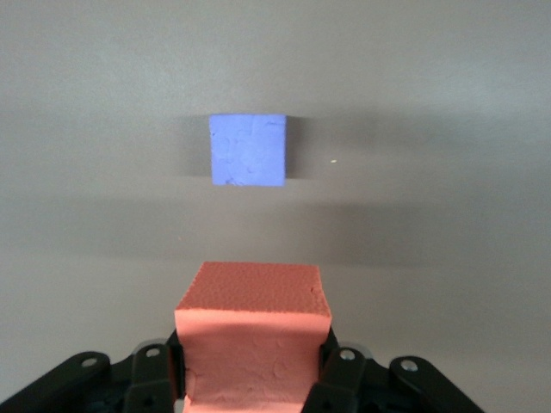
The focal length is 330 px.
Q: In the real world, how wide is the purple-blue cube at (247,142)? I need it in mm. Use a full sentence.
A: To fit around the purple-blue cube at (247,142), the fingers should spread 59 millimetres.
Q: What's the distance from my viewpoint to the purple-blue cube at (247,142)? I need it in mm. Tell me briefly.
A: The purple-blue cube at (247,142) sits 268 millimetres from the camera.
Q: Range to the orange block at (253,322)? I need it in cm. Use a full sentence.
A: The distance from the camera to the orange block at (253,322) is 12.1 centimetres.
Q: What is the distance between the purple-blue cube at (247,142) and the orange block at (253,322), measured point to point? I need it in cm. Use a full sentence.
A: A string stretched from the purple-blue cube at (247,142) to the orange block at (253,322) would measure 17.6 centimetres.
